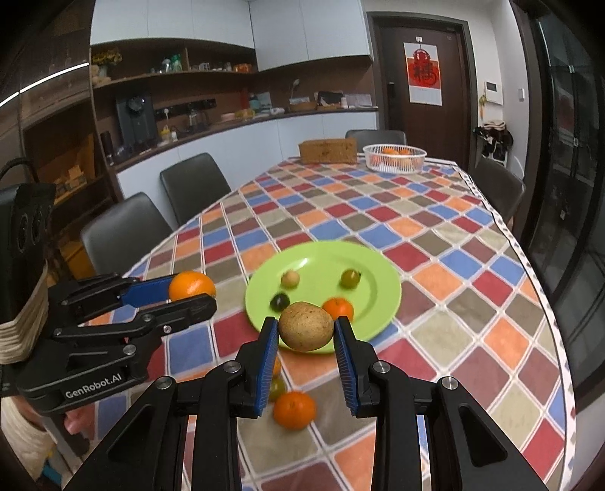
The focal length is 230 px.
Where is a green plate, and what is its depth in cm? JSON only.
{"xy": [320, 263], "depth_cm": 38.6}
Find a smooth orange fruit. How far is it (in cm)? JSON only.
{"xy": [295, 409], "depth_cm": 17.7}
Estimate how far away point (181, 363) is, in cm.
25.8
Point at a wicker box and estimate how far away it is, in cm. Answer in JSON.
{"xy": [339, 150], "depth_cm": 92.1}
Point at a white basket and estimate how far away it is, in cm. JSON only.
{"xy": [377, 161], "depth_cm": 80.4}
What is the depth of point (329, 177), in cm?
79.3
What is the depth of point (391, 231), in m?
0.454
